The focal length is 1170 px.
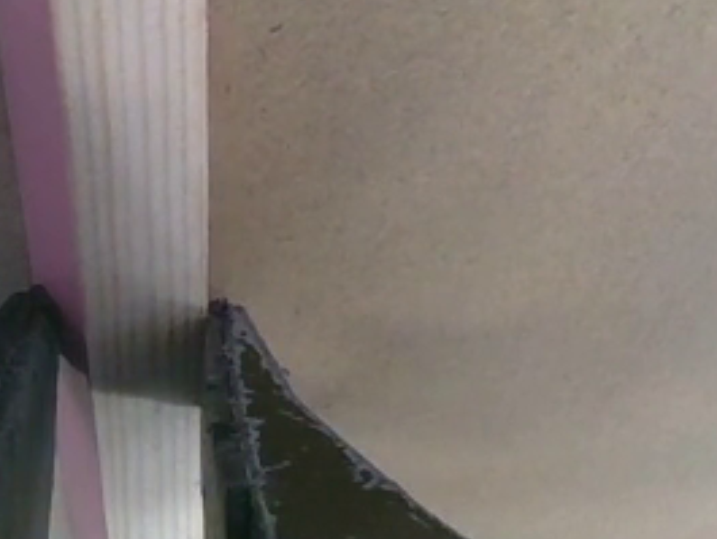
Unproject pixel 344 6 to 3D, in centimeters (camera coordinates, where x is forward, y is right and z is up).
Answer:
(12.5, -0.2, 2.9)

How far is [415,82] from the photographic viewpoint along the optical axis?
14.1 cm

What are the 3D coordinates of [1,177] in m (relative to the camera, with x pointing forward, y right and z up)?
(0.129, -0.041, 0.010)

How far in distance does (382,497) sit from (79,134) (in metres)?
0.05

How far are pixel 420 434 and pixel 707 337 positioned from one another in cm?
7.1

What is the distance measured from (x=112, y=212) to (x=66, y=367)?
0.055ft

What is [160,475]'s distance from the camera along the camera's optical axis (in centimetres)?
16.1

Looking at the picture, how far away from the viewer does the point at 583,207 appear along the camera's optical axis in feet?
0.60

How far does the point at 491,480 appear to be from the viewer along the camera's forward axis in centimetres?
24.4

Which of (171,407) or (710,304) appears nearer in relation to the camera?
(171,407)

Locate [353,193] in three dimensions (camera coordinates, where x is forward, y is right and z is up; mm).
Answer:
(151, -1, 10)

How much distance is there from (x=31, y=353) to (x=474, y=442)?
124 millimetres

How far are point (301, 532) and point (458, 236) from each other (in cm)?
9.5

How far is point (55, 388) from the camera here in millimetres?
107

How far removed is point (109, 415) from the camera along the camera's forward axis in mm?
145

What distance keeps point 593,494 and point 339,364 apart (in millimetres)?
122

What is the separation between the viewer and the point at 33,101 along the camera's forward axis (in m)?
0.11

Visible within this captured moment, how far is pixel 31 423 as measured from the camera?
0.323ft

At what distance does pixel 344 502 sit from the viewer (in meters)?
0.09
